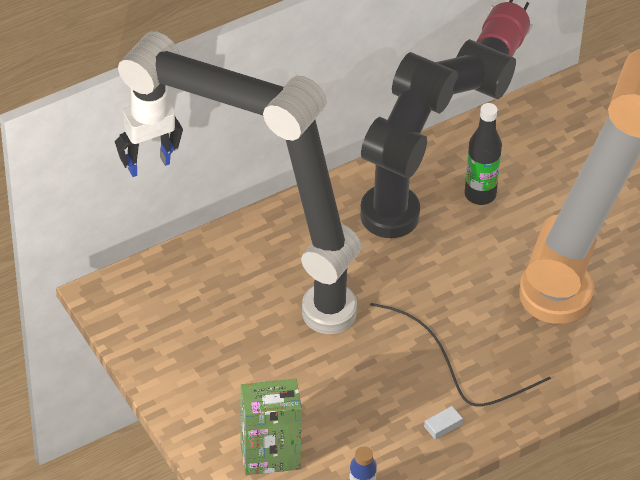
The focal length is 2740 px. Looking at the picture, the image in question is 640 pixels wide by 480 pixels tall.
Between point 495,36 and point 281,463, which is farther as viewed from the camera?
point 495,36

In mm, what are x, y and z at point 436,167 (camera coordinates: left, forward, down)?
(-219, 5139, -136)

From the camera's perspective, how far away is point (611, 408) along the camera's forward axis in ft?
15.77

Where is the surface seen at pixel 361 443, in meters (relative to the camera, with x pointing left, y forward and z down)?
(-0.072, 4.733, 0.352)

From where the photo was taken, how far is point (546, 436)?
475.2 cm

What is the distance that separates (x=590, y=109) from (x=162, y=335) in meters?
0.97

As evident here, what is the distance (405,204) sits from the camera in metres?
5.00

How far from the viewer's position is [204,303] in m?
4.92

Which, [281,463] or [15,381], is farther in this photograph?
[15,381]

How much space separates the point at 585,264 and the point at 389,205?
39.0 centimetres

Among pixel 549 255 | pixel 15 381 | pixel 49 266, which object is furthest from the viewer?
pixel 15 381

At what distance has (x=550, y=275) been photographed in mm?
4823

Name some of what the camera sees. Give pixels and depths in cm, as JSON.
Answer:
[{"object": "bottle", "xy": [363, 465], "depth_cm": 458.3}]

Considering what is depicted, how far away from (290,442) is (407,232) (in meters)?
0.57

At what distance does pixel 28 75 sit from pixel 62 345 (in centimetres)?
111.5

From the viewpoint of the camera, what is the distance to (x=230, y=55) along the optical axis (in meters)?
4.97

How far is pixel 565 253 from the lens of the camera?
4791 mm

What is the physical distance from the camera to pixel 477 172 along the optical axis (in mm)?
5015
